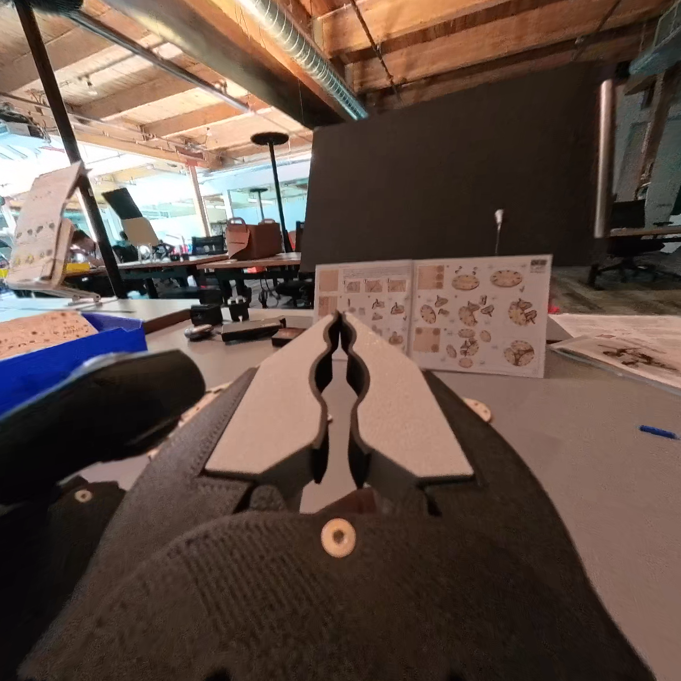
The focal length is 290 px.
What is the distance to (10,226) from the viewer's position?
430.4 centimetres

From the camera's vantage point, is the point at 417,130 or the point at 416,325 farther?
the point at 417,130

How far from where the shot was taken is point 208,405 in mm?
82

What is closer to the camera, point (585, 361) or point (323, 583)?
point (323, 583)

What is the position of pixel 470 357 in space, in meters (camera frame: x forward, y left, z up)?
(0.418, -0.191, -0.025)

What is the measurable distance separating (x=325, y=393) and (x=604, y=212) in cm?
44.5

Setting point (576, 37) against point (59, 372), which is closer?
point (59, 372)

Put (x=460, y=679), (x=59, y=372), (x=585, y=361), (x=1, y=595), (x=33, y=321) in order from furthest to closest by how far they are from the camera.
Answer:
(x=33, y=321) > (x=585, y=361) > (x=59, y=372) > (x=1, y=595) > (x=460, y=679)

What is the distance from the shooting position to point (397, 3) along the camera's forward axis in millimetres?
3262

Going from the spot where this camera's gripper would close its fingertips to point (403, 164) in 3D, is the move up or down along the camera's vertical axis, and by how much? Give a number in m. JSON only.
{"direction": "up", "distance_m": 0.282}

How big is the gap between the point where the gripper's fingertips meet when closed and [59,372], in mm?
421

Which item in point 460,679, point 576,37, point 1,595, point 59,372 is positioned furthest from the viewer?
point 576,37

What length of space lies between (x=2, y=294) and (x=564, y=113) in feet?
14.361

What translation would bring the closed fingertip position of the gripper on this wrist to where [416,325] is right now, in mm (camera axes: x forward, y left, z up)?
(294, -119, 9)

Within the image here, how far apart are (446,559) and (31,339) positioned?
647mm

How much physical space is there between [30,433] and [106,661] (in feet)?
0.217

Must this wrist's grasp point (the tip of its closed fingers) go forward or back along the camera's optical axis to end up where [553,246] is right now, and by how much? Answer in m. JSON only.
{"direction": "forward", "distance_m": 0.245}

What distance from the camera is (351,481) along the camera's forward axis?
255 millimetres

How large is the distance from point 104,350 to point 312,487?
363mm

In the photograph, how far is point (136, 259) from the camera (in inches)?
132.23

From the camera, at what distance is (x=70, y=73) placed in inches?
156.64

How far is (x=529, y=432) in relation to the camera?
295mm

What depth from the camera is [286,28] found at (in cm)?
259.4

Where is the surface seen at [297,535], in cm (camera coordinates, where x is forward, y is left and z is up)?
(5.0, 0.8, -3.4)

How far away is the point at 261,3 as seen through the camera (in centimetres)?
229.3

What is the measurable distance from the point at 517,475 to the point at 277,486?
0.178 ft

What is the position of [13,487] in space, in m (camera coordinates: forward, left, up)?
(0.078, 0.089, -0.040)
